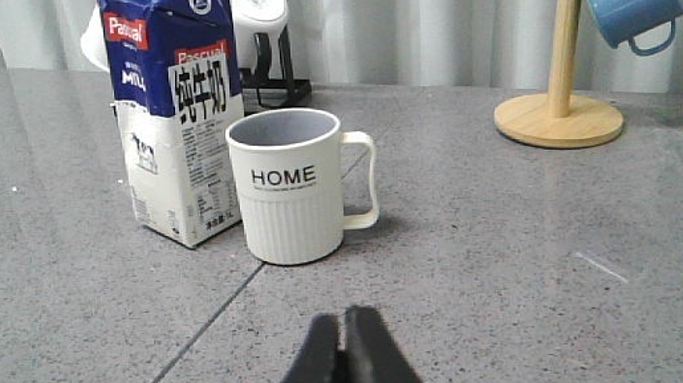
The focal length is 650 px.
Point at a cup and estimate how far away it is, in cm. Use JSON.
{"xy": [284, 151], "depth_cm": 43.7}
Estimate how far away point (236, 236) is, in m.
0.53
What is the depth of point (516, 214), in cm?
52.5
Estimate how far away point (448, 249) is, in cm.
48.5
